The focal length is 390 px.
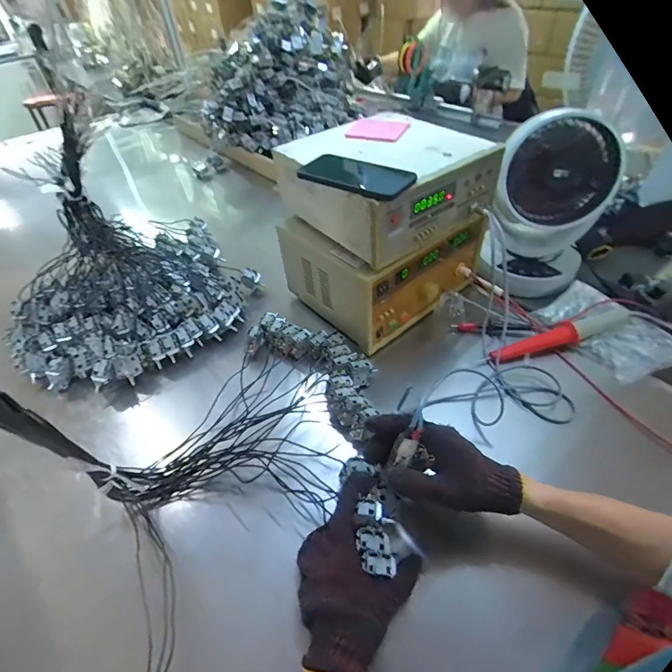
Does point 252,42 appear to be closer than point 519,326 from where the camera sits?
No

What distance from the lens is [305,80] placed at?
4.220 feet

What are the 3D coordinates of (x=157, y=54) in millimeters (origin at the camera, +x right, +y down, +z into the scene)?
(-866, -1365, 1897)

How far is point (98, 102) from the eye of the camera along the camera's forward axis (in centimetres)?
169.7

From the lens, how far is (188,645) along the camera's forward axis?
465 mm

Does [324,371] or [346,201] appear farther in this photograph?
[324,371]

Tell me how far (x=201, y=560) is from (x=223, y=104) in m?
1.25

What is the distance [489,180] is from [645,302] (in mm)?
389

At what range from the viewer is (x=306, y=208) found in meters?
0.66

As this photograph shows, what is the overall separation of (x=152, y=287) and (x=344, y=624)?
0.71 metres

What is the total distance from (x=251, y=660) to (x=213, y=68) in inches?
59.71

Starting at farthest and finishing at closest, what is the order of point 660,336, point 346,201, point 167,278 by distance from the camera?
point 167,278 > point 660,336 > point 346,201

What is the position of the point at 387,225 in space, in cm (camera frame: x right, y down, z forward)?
(7.2, -15.4, 54.6)

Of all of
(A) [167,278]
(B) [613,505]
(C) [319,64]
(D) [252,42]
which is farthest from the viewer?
(C) [319,64]

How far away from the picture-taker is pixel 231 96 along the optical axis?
1197mm

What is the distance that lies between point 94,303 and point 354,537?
68.2 cm

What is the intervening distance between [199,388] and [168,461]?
0.15m

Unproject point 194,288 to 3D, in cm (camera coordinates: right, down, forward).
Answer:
(-29.5, -9.9, 81.4)

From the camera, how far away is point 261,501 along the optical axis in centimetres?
54.6

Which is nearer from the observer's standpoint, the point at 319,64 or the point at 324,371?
the point at 324,371

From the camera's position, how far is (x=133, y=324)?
739 mm

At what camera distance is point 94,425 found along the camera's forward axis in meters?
0.65

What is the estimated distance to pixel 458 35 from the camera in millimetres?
1558
